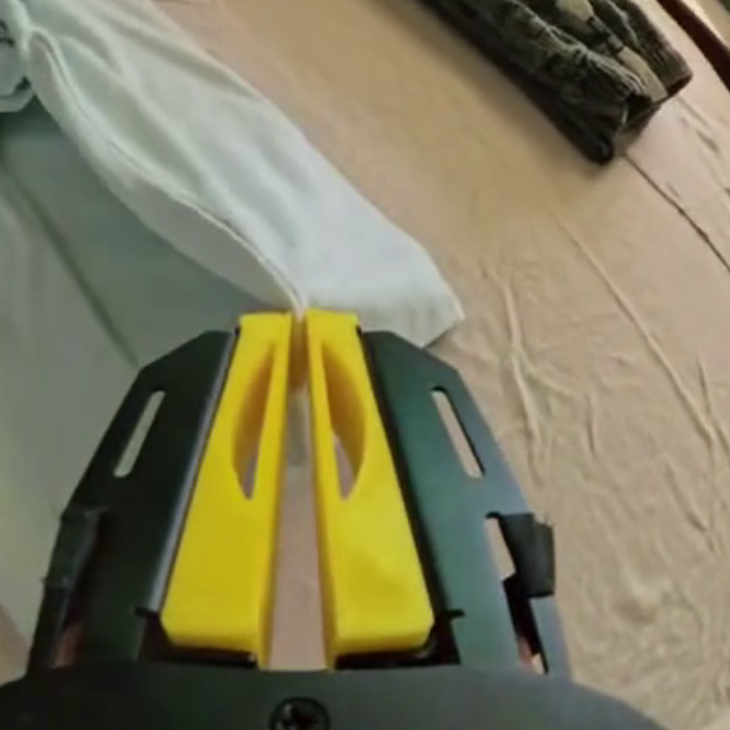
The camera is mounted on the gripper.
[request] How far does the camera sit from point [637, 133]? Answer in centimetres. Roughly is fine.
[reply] 46 cm
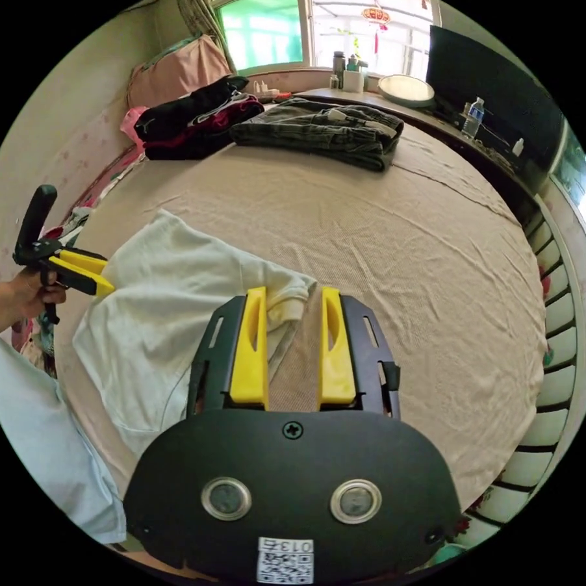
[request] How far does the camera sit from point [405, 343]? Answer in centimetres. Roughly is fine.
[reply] 15 cm
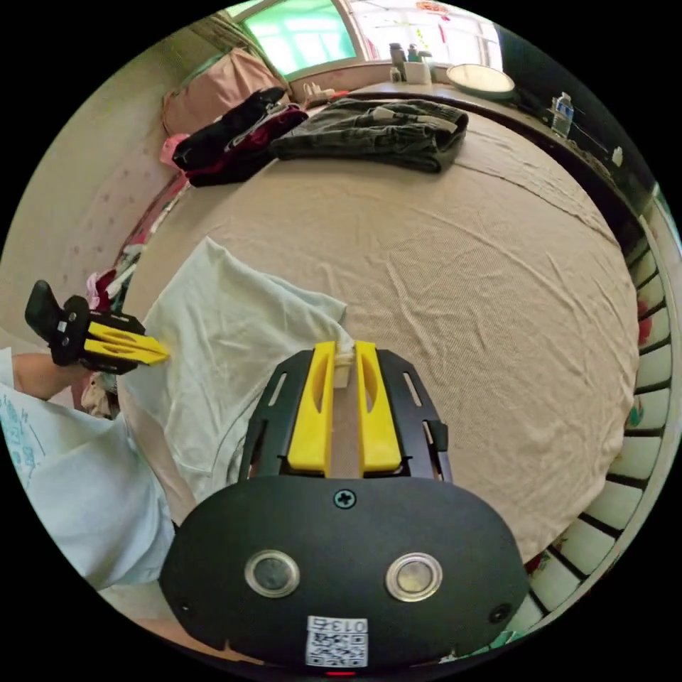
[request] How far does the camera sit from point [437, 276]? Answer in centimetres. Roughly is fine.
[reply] 18 cm
